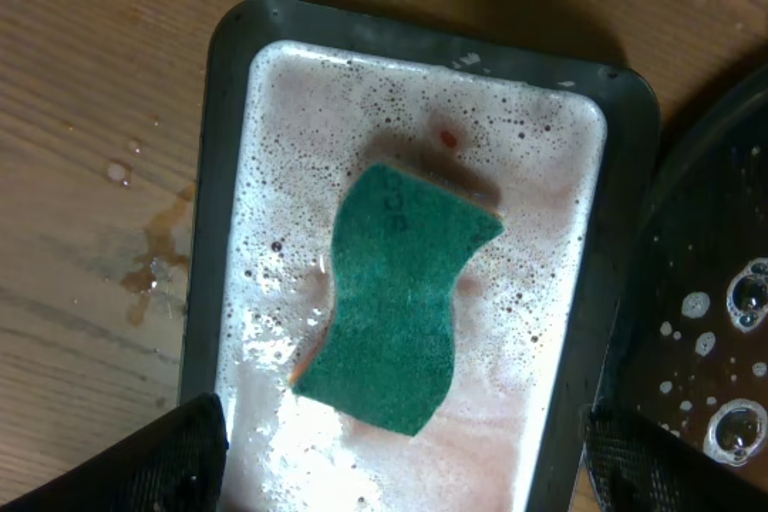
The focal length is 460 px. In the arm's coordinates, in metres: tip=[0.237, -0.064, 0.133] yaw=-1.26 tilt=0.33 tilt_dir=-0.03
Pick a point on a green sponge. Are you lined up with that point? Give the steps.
Green sponge: at (397, 300)
Where the gripper would land: (375, 292)
Gap right in the picture ≈ 0.010 m
Gap up in the picture ≈ -0.003 m
Picture right, in the arm's axes = (cos(yaw), sin(yaw)) = (cos(-1.26), sin(-1.26)) = (0.306, -0.952)
Picture up, in the arm's axes = (-sin(yaw), cos(yaw)) = (0.952, 0.306)
Move = gap right · picture right + gap up · picture up = 0.010 · (0.306, -0.952) + (-0.003) · (0.952, 0.306) = (0.000, -0.010) m
Target = tip + move = (0.237, -0.064) + (0.000, -0.010) = (0.237, -0.074) m
Length of the move = √(0.000² + (-0.010)²) = 0.010 m
Lined up (within 0.02 m)? 0.010 < 0.02, so yes
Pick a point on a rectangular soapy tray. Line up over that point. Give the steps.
Rectangular soapy tray: at (221, 256)
Where the gripper would land: (375, 292)
Gap right in the picture ≈ -0.072 m
Gap up in the picture ≈ 0.015 m
Picture right, in the arm's axes = (cos(yaw), sin(yaw)) = (cos(-1.26), sin(-1.26)) = (0.306, -0.952)
Picture up, in the arm's axes = (-sin(yaw), cos(yaw)) = (0.952, 0.306)
Move = gap right · picture right + gap up · picture up = -0.072 · (0.306, -0.952) + 0.015 · (0.952, 0.306) = (-0.008, 0.073) m
Target = tip + move = (0.237, -0.064) + (-0.008, 0.073) = (0.229, 0.009) m
Length of the move = √((-0.008)² + 0.073²) = 0.073 m
Lined up to begin with (within 0.02 m)? 0.073 ≥ 0.02, so no
